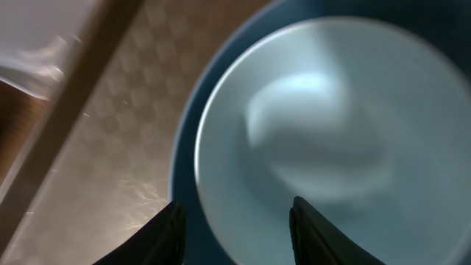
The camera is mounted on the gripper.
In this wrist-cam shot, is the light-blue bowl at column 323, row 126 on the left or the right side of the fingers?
right
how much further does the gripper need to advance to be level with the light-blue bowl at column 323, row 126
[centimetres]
6
